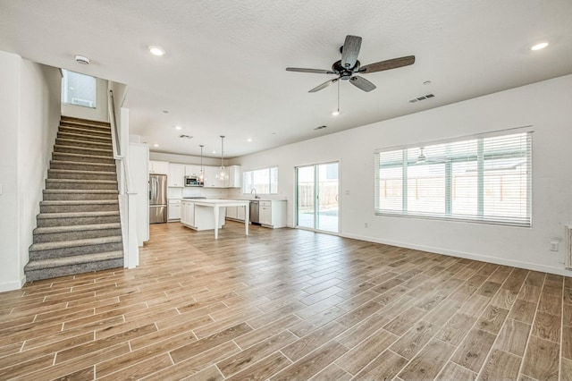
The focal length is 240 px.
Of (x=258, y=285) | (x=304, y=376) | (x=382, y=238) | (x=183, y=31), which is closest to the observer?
(x=304, y=376)

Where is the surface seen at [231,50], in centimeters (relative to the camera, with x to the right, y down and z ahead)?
(-62, -158, 265)

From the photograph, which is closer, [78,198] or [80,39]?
[80,39]

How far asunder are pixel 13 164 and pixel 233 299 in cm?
306

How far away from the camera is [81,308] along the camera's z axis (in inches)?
91.3

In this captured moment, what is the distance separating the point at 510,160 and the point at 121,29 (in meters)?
5.53

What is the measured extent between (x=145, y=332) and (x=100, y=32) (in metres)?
2.89

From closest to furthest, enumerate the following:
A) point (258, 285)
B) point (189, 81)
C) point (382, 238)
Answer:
point (258, 285) → point (189, 81) → point (382, 238)

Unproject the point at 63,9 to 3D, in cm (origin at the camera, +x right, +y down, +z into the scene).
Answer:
(-197, -160, 208)

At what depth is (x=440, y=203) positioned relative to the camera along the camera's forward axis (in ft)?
14.9

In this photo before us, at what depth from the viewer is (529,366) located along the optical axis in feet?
5.28

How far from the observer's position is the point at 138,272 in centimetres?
335

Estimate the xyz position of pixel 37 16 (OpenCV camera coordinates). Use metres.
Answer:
(-2.28, -1.60, 2.17)

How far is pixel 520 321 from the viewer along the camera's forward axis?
2.14m

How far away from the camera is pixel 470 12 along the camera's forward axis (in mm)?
2090

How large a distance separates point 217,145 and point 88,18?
5.79m

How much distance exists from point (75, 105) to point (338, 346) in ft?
28.0

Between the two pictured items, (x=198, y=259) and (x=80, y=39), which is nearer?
(x=80, y=39)

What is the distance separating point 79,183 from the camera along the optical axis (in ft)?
14.1

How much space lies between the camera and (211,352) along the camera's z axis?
66.4 inches

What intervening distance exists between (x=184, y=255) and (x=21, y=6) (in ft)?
11.7

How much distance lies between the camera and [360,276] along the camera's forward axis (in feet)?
10.5

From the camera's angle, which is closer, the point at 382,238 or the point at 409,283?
the point at 409,283
